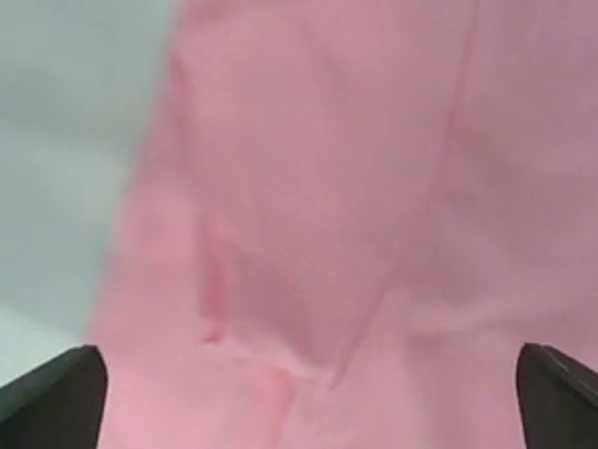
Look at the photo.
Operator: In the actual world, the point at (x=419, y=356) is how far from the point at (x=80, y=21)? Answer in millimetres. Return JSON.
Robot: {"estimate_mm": 226}
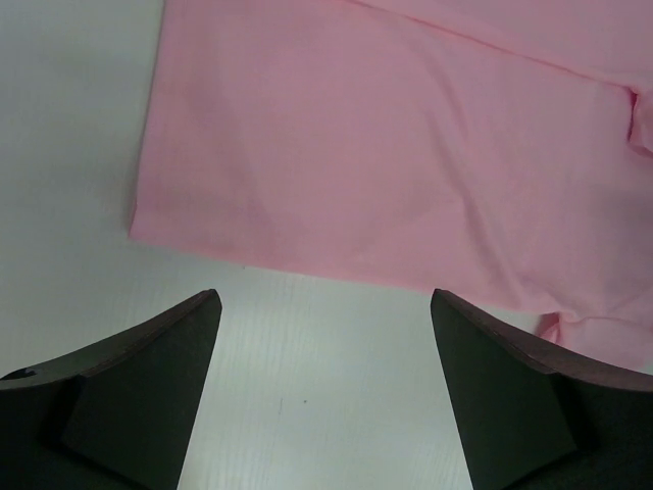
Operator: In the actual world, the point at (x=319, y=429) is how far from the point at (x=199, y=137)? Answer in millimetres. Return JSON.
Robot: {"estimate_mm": 227}
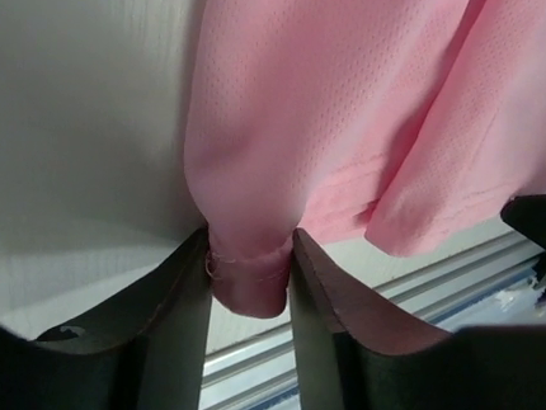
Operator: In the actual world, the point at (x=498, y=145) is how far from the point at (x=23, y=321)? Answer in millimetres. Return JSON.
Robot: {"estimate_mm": 172}
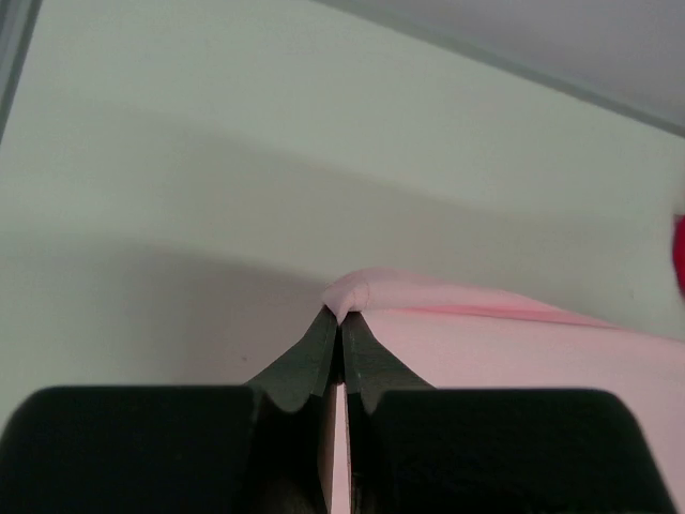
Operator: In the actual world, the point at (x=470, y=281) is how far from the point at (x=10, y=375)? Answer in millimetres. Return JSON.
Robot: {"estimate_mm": 489}
